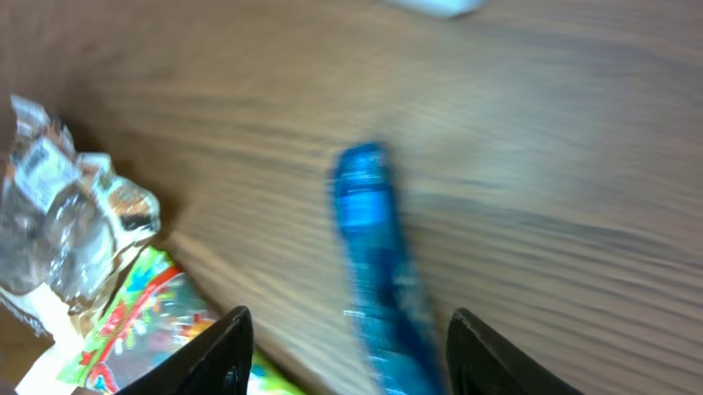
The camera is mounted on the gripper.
As seen in the photo, which lies farther from the camera: the point at (96, 296) or the point at (223, 343)?

The point at (96, 296)

From where this photo was taken, how far away is the point at (539, 25)?

21.2 cm

Compute the depth of the point at (647, 49) in camera coordinates.

19.8 cm

Kindly provide the distance between the point at (647, 49) and the point at (314, 169).

20.9 cm

How far is the point at (314, 169) from me, looking through this camera?

25.1 cm

Estimate how far from the lens the point at (220, 69) is.

26.7 cm

How far from the camera would you say the point at (99, 359) is?

27.4 cm

